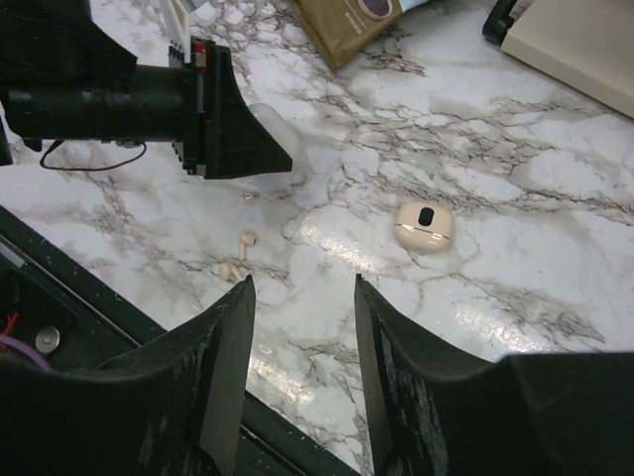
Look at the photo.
Q: How far ahead, along the approach direction, is the earbud at (248, 237) from the gripper fingers?
A: Close to 18.4 cm.
Q: Left or right: which way must the jaws travel to line up with the earbud at (248, 237)?
A: Confirmed: left.
